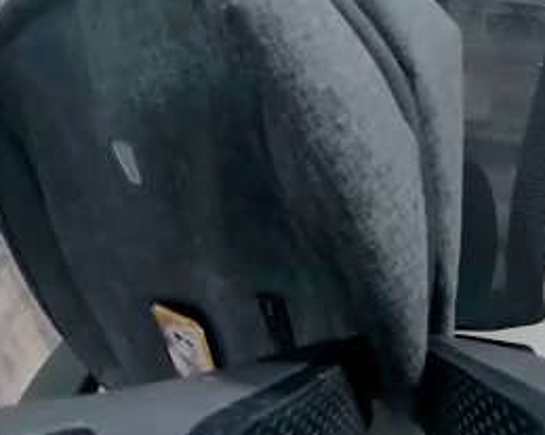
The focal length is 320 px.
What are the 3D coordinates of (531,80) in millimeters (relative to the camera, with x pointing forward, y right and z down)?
(245, 269, -150)

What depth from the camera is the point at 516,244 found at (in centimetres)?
30.7

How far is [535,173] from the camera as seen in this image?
27.0 cm

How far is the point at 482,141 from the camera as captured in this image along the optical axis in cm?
29.8

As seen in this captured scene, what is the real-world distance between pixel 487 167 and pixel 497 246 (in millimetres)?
106

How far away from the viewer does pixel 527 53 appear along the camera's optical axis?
0.779ft

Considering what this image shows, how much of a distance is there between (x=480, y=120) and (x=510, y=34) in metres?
0.10

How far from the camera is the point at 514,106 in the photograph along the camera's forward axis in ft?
0.87

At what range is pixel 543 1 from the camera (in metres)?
0.20

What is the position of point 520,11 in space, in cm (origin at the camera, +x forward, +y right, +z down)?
(22.2, 24.3, -22.2)

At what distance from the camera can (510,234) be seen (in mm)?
309

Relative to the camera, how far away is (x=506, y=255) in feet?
1.05

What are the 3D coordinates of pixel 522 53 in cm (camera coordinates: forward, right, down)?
(24.0, 25.5, -18.0)

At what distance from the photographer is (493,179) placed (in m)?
0.30
